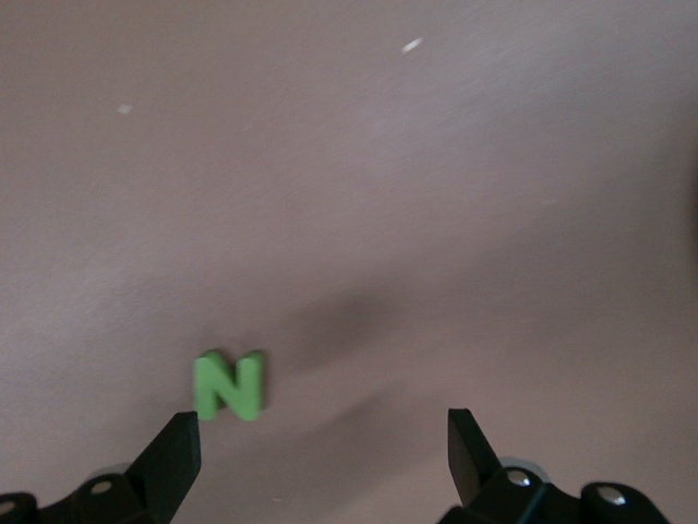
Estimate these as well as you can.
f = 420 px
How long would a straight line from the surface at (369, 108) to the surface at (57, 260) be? 163 mm
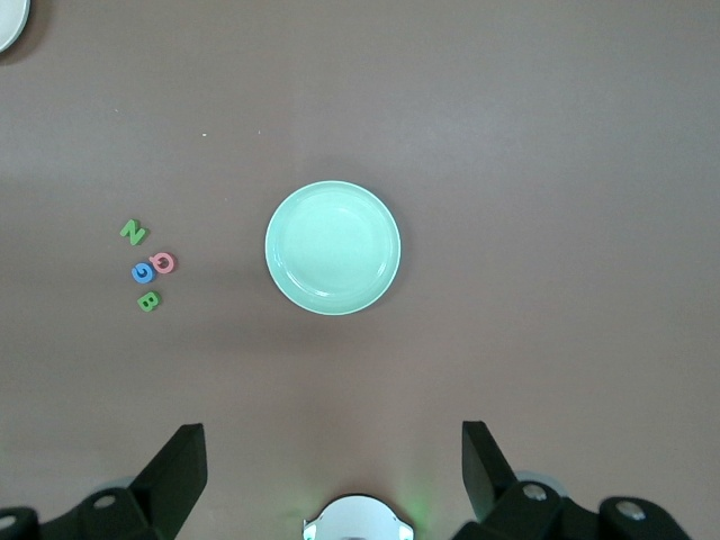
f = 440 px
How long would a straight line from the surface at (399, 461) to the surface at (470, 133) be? 534 mm
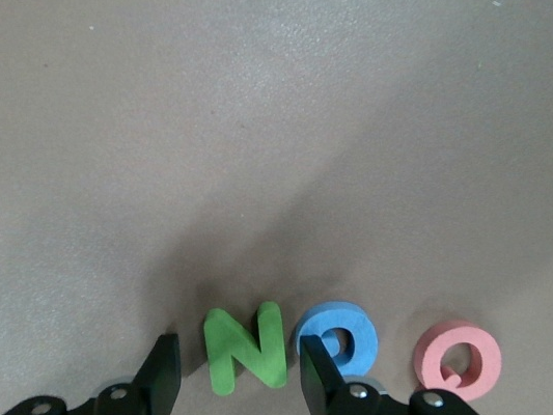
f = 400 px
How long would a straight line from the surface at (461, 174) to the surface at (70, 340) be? 165 mm
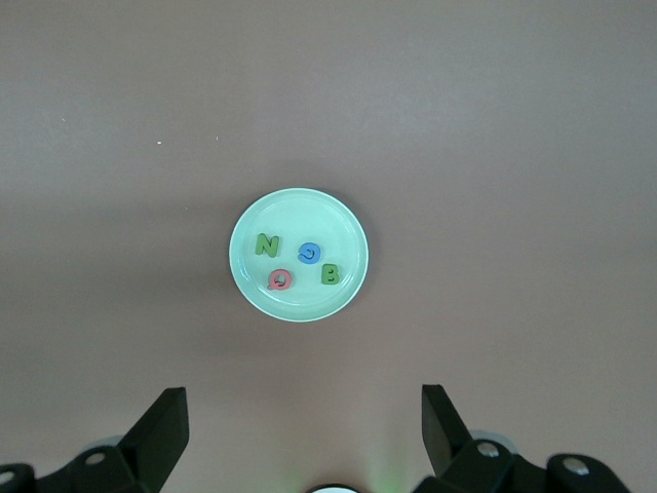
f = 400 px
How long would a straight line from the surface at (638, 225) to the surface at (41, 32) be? 872 mm
